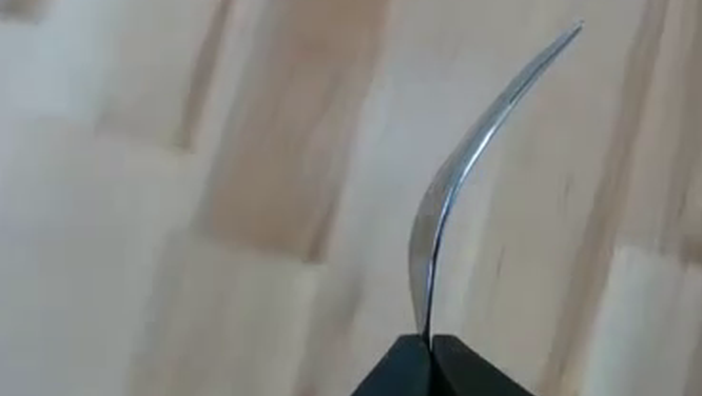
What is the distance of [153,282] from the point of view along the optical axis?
0.551 feet

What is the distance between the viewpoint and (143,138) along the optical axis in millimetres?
172

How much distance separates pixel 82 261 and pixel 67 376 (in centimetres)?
3.1

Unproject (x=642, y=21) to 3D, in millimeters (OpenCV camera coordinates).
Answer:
(92, -55, 196)

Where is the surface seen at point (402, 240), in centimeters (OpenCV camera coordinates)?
(1.5, 1.3, 17.8)

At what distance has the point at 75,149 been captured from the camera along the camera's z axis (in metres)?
0.169

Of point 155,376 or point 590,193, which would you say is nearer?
point 155,376

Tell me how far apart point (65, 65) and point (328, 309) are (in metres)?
0.096

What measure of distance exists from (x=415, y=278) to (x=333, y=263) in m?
0.024

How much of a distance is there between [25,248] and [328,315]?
0.269 ft

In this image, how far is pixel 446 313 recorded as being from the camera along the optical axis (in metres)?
0.178

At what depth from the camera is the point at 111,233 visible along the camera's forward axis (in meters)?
0.168

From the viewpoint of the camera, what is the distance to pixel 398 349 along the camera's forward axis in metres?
0.095

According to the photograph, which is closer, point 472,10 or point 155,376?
point 155,376

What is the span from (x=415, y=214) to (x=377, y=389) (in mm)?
104

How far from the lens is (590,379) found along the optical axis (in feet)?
0.595

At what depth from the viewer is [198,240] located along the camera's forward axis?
17.1cm

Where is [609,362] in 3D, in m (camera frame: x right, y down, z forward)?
(0.080, 0.051, 0.183)

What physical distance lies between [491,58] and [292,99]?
0.061 metres

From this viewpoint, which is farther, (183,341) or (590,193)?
(590,193)

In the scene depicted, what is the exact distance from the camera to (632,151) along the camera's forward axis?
0.628ft
